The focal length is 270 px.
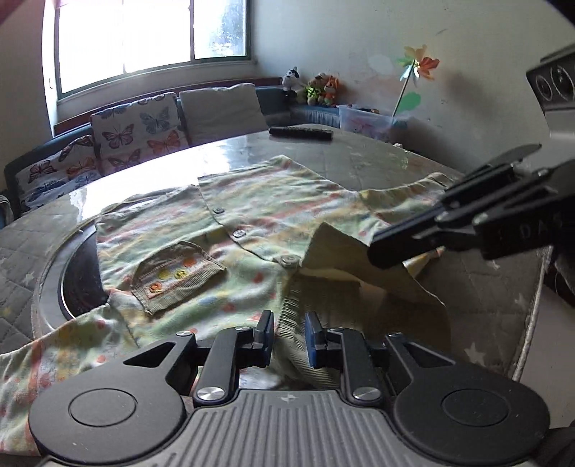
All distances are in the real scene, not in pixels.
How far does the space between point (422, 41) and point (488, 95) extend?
21.46 inches

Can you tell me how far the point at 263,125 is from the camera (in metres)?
1.864

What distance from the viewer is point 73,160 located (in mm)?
1171

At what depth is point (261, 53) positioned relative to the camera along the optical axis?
2273mm

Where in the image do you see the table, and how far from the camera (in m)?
(82, 272), 0.239 m

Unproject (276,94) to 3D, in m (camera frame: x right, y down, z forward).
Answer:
(-0.111, -1.323, 1.962)

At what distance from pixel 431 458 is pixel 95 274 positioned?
31.9cm

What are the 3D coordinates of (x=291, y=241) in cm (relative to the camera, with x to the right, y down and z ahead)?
(0.2, -1.1, 27.1)

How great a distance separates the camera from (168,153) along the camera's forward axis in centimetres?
153.0

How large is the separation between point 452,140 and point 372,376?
1762 millimetres

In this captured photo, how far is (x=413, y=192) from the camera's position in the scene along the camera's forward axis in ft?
1.246

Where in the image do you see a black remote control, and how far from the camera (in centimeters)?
[300, 133], 63.0 centimeters

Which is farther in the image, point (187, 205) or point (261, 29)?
point (261, 29)

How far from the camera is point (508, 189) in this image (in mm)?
91

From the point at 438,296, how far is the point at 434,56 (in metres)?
1.611

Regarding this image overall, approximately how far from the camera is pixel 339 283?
0.199m

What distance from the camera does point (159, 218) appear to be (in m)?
0.322

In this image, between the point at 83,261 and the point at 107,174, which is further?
the point at 107,174

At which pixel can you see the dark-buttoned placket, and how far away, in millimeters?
(237, 234), 282 millimeters

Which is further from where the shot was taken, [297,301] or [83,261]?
[83,261]
